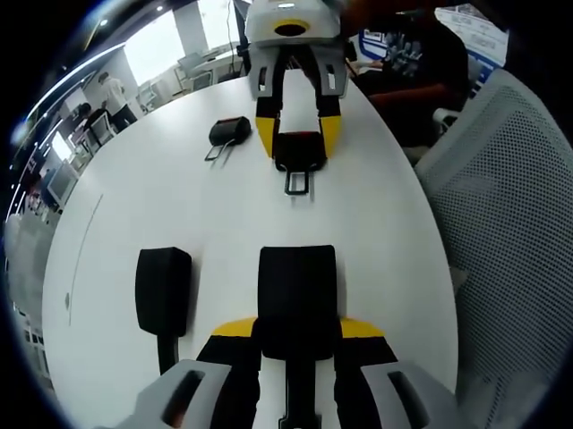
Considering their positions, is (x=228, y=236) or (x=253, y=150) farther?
(x=253, y=150)

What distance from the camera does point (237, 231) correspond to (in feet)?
0.529

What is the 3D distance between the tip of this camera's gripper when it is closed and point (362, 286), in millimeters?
49

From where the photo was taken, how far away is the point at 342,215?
15.9 cm

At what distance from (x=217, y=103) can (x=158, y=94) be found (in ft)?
12.751

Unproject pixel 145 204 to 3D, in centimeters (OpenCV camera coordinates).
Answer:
(-20.4, -3.2, 19.5)

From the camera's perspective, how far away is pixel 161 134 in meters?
0.297

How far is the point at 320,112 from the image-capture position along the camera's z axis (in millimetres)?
159

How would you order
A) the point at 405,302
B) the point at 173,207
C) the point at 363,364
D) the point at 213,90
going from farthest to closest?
the point at 213,90
the point at 173,207
the point at 405,302
the point at 363,364

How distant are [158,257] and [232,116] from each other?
263 millimetres

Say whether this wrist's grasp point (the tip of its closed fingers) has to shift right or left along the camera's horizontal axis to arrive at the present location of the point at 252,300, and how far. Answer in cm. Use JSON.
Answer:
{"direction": "left", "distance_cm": 3.6}

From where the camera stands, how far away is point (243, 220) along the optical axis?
0.166 meters

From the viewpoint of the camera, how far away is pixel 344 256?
142mm

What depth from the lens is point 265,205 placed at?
0.172 metres

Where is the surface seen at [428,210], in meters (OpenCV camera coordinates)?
(0.129, -0.017, 0.153)

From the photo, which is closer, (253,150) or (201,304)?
(201,304)

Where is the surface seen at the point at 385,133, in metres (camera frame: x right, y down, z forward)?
(0.120, -0.127, 0.214)

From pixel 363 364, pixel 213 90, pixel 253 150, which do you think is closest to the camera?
pixel 363 364

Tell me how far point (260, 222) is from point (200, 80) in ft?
7.198

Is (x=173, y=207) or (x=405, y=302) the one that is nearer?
(x=405, y=302)

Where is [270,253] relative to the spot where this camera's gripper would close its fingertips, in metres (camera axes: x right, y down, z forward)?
(-0.019, -0.043, -0.002)

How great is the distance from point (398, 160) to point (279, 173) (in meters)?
0.137

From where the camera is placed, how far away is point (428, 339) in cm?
10.1

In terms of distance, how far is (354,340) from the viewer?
0.243ft

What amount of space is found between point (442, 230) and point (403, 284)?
93mm

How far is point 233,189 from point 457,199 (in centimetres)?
23.5

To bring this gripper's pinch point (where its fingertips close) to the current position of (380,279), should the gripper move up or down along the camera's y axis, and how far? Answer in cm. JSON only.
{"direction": "up", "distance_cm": 1.9}
